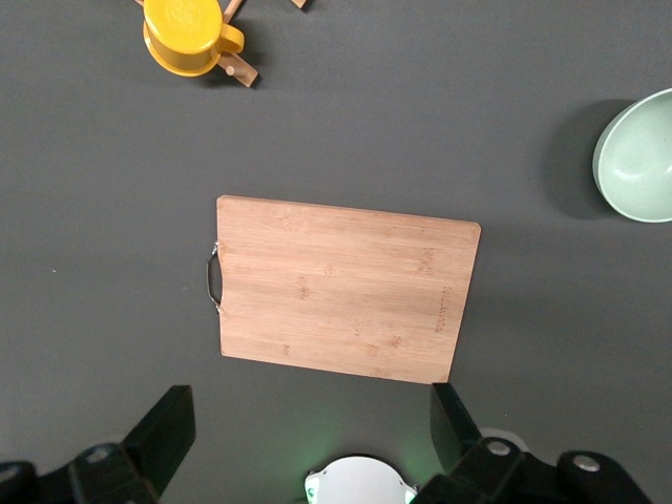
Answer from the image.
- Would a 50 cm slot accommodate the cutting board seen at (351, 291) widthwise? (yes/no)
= Yes
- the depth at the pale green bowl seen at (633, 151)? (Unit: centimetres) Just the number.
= 44.7
